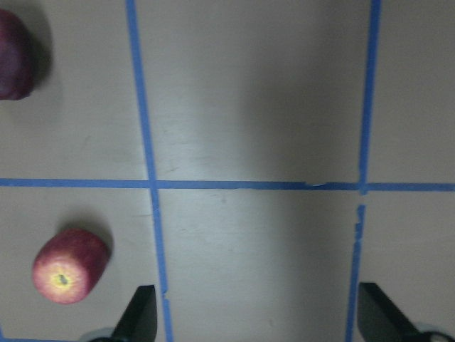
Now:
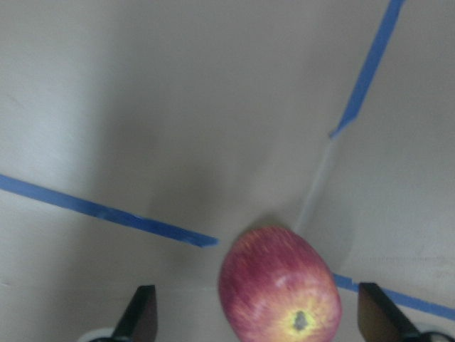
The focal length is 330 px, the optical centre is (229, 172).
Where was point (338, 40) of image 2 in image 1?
out of view
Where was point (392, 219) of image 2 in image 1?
out of view
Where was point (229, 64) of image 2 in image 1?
out of view
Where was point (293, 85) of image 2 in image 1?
out of view
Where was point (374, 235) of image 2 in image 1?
out of view
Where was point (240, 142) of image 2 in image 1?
out of view
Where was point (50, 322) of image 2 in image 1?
[387, 270]
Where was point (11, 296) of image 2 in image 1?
[363, 259]
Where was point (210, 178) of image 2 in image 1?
out of view
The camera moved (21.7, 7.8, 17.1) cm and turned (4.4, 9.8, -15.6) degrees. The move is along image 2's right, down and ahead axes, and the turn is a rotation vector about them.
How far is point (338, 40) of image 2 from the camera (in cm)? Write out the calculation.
Same point in image 1: out of view, so can't triangulate
Depth by eye ~ 21.5 cm
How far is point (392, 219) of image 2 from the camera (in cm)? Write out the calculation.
Same point in image 1: out of view, so can't triangulate
Depth by eye ~ 25.0 cm
